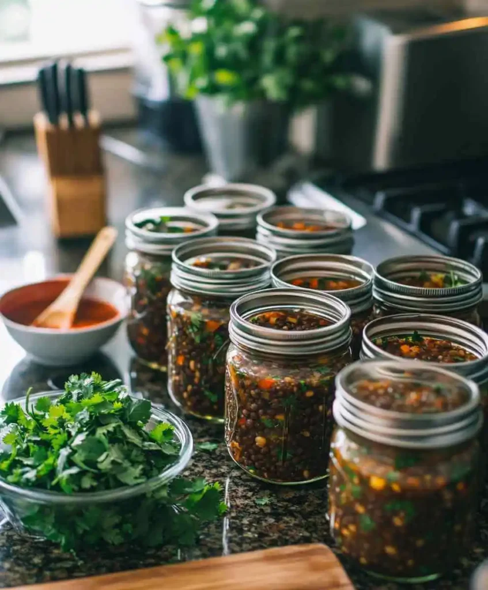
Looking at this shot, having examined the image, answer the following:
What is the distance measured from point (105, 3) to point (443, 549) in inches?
82.9

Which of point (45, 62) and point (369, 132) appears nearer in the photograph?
point (369, 132)

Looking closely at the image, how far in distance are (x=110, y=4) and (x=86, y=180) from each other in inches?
39.3

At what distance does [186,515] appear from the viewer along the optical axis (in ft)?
2.79

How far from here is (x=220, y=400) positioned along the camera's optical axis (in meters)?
1.06

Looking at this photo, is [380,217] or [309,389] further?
[380,217]

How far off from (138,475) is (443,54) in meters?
1.16

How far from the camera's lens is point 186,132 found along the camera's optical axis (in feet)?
7.29

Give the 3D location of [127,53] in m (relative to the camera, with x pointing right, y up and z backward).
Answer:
(-0.32, 0.67, -2.50)

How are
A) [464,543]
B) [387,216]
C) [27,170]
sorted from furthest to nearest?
[27,170], [387,216], [464,543]

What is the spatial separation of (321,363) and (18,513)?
324 millimetres

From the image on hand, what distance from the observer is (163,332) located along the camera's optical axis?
1.19 m

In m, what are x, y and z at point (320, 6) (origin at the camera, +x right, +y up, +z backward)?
(0.17, 0.62, -1.95)

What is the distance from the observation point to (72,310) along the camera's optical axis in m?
1.27

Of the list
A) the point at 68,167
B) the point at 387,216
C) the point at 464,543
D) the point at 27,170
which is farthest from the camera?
the point at 27,170

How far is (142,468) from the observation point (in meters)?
0.84

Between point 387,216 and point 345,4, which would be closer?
point 387,216

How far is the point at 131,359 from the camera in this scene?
4.17 feet

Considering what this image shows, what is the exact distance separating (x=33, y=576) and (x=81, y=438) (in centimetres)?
13

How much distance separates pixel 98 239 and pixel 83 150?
407 millimetres

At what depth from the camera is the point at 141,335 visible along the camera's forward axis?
1216 mm

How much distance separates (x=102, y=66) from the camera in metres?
2.42

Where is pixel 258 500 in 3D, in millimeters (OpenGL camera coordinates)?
(15, -211, -927)
